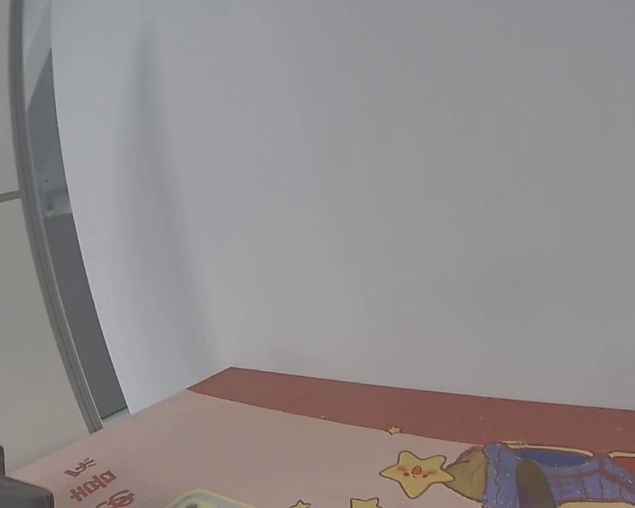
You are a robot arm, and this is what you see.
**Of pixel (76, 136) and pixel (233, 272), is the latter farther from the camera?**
Nope

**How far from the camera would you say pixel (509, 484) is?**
0.231 m

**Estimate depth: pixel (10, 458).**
0.378 m

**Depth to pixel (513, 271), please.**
0.363 m

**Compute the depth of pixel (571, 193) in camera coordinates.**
0.319 m

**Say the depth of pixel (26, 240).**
0.463 m

